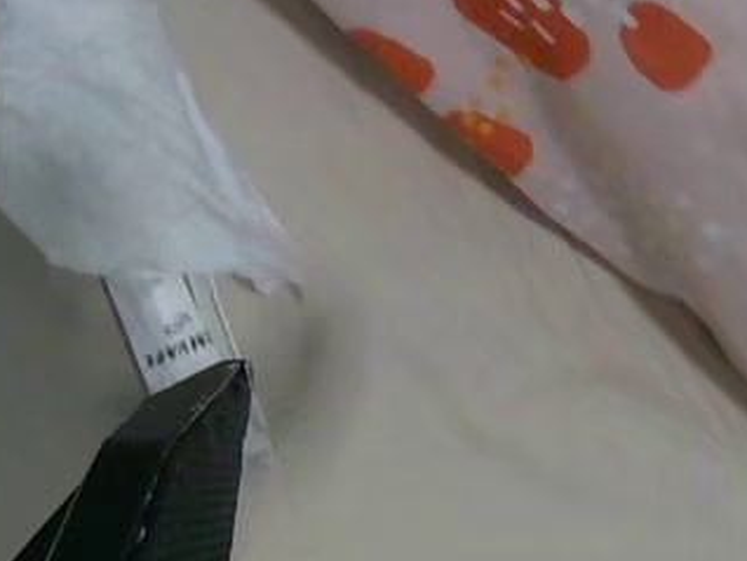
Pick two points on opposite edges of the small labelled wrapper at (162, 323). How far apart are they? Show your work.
Physical size ~ 2.7 cm
Edge pixels: (125, 338), (219, 301)
Size in pixels = sqrt((219 - 125)**2 + (338 - 301)**2) = 101 px
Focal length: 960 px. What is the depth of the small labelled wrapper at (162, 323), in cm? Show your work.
Depth = focal length * physical size / size in pixels = 960 * 2.7 / 101 = 25.7 cm
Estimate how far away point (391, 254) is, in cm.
32.0
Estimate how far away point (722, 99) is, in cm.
27.7
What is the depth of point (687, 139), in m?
0.29
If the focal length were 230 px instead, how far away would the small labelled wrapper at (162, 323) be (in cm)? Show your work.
Depth = focal length * physical size / size in pixels = 230 * 2.7 / 101 = 6.1 cm
